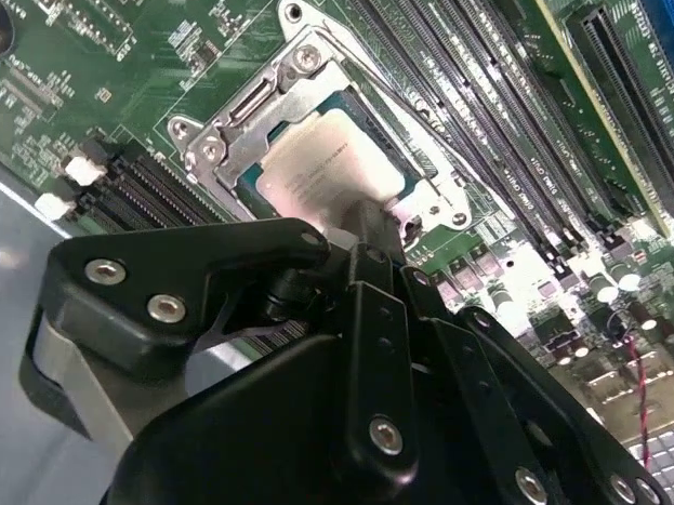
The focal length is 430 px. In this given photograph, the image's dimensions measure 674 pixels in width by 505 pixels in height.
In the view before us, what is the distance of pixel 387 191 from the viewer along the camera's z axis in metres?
0.158

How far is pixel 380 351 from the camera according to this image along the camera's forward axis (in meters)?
0.083

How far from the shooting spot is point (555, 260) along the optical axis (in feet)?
0.534

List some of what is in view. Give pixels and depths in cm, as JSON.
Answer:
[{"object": "cpu", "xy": [320, 171], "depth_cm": 15.3}]

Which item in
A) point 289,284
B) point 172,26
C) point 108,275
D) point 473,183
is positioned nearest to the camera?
point 108,275

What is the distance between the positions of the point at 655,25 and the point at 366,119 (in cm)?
9.6

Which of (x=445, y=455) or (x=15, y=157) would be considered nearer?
(x=445, y=455)

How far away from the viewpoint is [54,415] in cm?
8.2

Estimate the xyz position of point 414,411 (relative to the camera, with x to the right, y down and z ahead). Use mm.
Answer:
(13, 27, 73)

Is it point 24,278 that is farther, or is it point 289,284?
point 24,278

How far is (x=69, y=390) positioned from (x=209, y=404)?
1.10 inches

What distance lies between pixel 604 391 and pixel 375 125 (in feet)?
0.528

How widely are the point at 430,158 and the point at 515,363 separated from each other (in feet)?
0.259

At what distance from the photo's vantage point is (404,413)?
0.071 m

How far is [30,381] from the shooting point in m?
0.080

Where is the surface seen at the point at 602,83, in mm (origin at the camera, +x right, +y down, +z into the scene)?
(89, -57, 142)

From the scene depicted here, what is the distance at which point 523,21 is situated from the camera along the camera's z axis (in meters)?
0.120

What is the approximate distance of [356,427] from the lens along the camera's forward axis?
6.4cm
